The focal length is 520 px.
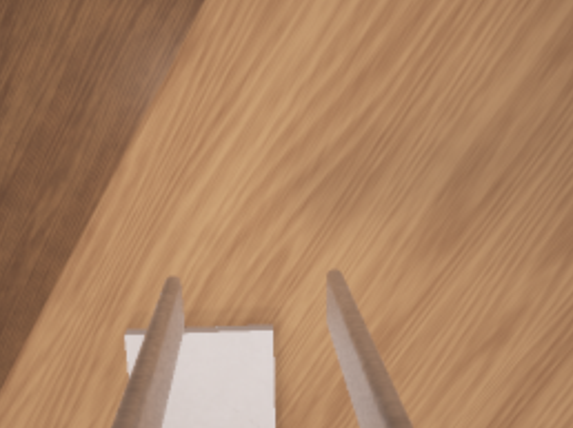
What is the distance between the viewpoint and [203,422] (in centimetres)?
20.9

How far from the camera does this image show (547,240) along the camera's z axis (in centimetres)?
20.3

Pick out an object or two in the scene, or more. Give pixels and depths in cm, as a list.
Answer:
- tile (218, 393): 20.6 cm

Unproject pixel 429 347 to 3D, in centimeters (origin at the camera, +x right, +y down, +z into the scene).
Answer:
(5.6, 5.2, 21.2)

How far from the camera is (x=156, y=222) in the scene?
188mm

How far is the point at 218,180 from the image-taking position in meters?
0.185

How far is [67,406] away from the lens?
0.207 m

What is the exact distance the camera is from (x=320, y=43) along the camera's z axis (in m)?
0.174

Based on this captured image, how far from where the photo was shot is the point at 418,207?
0.195 metres

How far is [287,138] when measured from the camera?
0.183 meters
